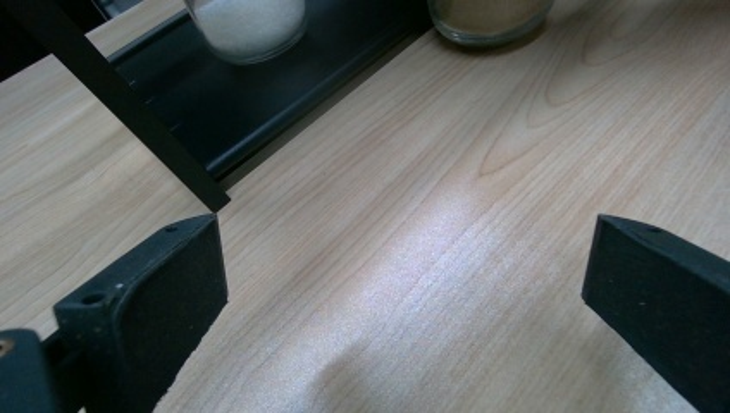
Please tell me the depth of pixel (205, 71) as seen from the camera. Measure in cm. Around 23.3 centimeters.
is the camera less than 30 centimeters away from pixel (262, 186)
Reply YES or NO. YES.
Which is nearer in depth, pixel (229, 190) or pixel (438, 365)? Pixel (438, 365).
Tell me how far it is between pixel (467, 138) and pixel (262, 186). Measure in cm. Around 9.3 centimeters.
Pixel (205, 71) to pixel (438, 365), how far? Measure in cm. Around 21.8 centimeters.
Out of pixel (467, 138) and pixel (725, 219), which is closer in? Pixel (725, 219).
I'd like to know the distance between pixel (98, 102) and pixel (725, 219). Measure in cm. Around 36.0 centimeters.
